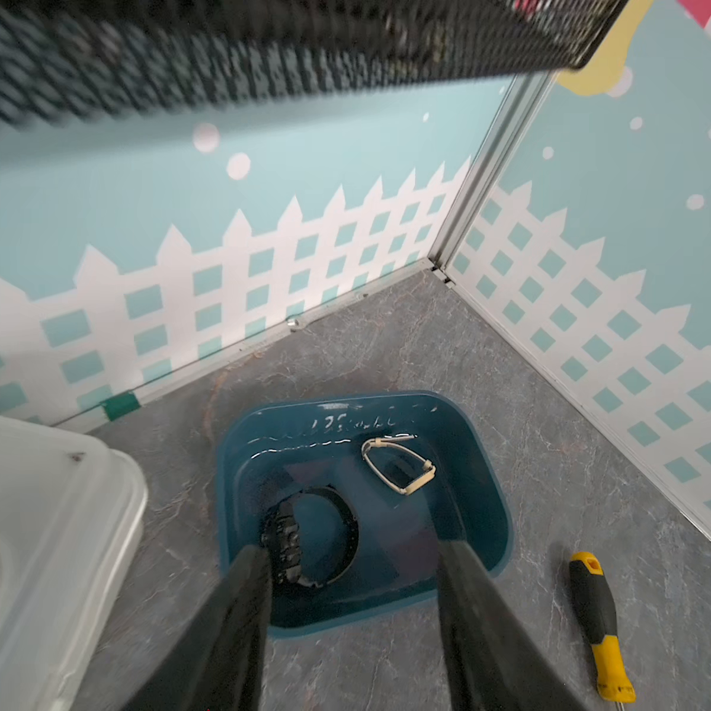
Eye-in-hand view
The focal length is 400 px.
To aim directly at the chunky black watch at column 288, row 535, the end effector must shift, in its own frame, down.
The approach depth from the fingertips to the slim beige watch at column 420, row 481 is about 22.2cm.
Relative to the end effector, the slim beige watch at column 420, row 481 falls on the right.
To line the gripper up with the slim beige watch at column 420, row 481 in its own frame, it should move 6.9cm right and 19.3cm down.
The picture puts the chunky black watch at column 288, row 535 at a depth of 32.0cm.
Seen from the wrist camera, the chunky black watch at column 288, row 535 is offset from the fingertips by 4.8cm left.
